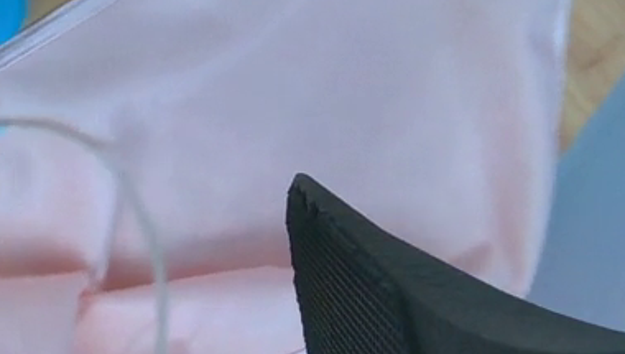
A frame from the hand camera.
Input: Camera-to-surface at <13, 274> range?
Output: Approximately 25.0 centimeters.
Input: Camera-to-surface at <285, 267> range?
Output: Approximately 32.0 centimeters.
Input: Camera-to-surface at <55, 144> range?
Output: Approximately 23.9 centimeters.
